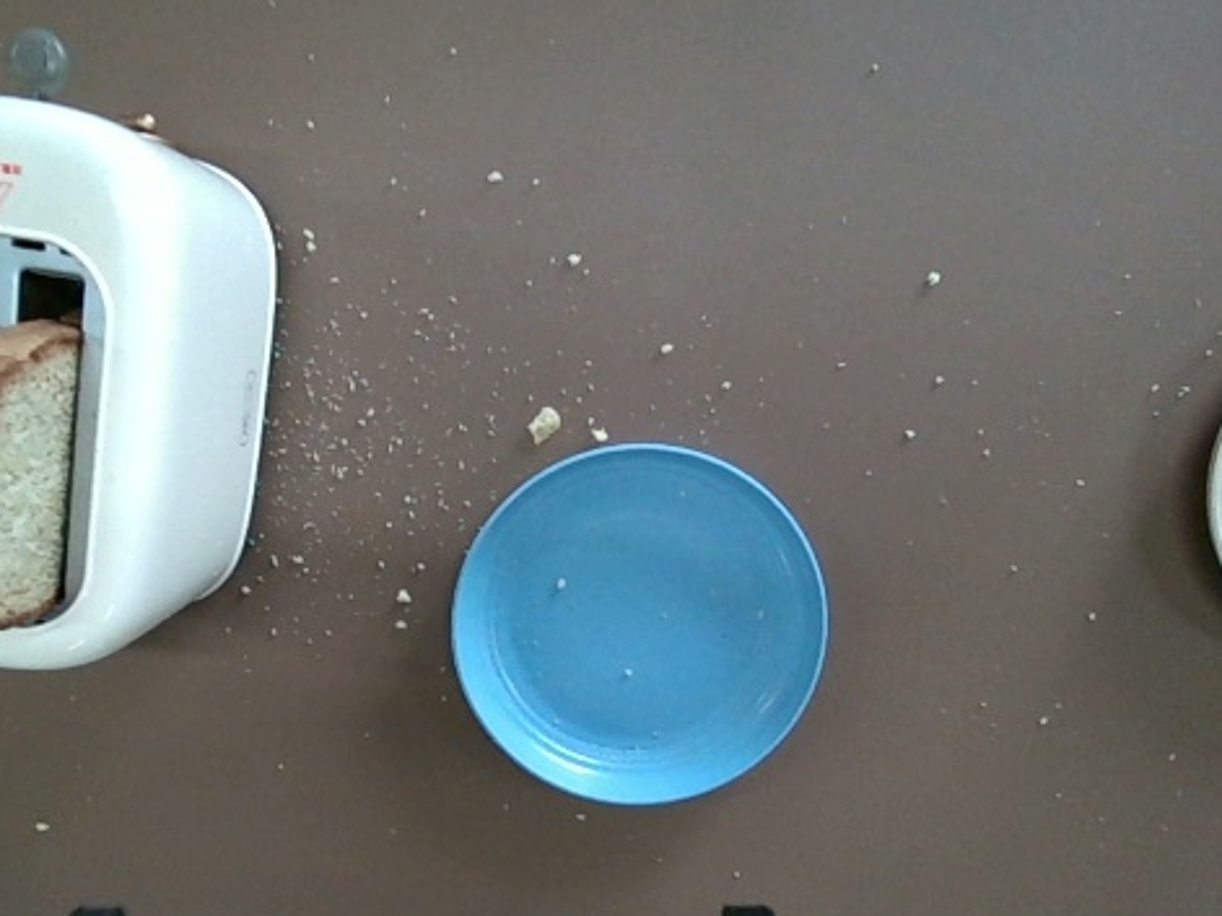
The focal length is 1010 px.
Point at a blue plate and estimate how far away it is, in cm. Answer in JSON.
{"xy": [642, 603], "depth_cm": 54.8}
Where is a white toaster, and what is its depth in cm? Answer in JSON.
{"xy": [29, 211], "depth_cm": 36.8}
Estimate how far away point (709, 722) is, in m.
0.555
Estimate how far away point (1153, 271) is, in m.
0.507
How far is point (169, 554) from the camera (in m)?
0.429
